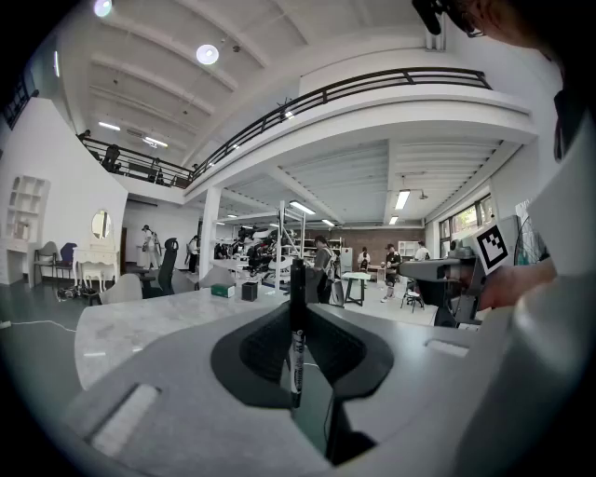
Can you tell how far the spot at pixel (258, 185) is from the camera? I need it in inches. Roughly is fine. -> 138 inches
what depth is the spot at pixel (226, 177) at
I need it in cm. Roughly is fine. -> 251 centimetres
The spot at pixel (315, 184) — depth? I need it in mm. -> 3341 millimetres
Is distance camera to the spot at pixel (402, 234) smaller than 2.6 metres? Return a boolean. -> false
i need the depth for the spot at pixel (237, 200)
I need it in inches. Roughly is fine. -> 163 inches
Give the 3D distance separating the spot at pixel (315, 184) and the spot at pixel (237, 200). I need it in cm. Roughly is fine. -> 245 centimetres
